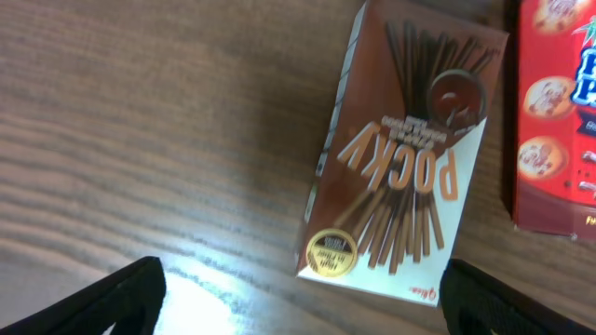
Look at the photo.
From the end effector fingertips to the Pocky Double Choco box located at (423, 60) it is 12 centimetres.
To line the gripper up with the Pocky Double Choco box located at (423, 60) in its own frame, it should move 6 centimetres to the right and 5 centimetres up.
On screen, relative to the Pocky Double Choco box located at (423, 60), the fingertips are lower.
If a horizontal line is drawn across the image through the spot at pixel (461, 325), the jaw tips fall above it.
